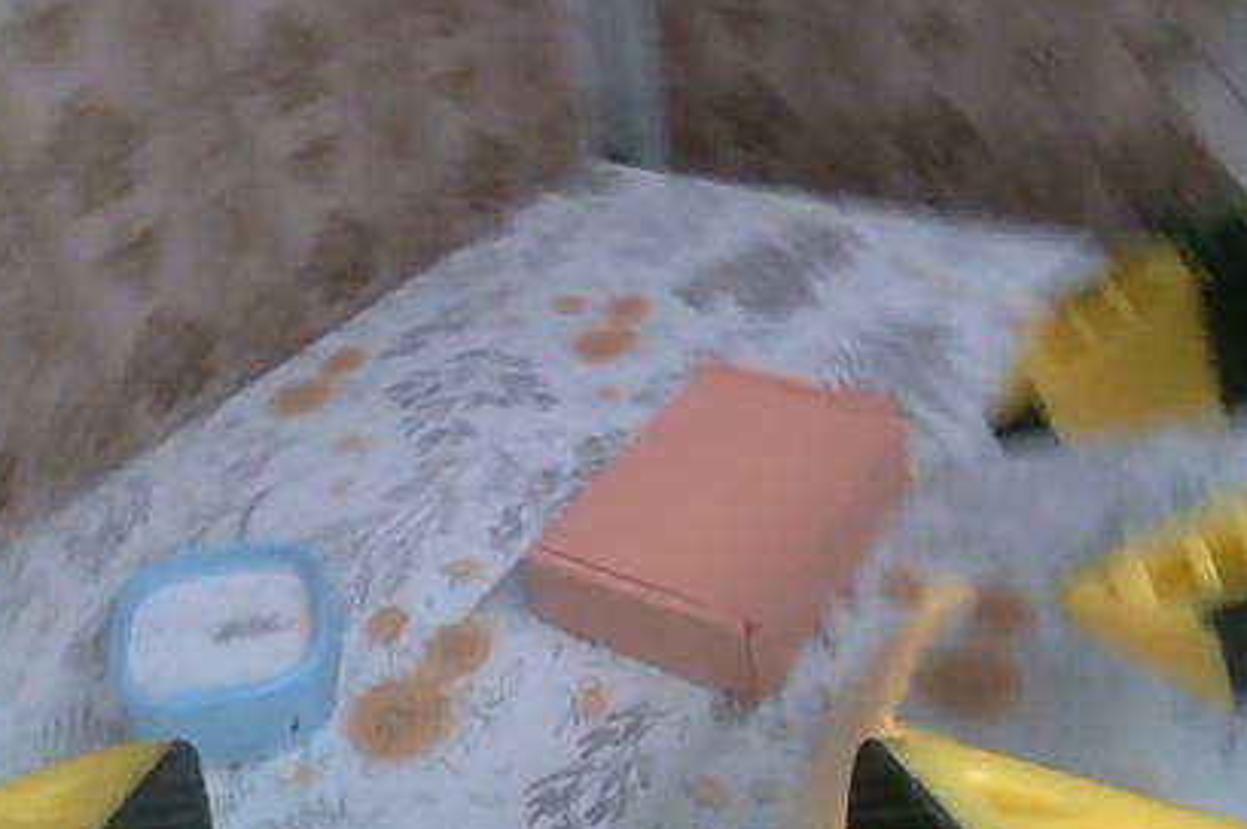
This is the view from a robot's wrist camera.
Query: The box near (714, 544) — depth? Roughly is fine. Spell it out.
Result: Four hundred seventy-one millimetres
Query: will need to grip the box near (714, 544), how wide is it
Roughly is fine. Spell it out.
Result: One hundred eight millimetres
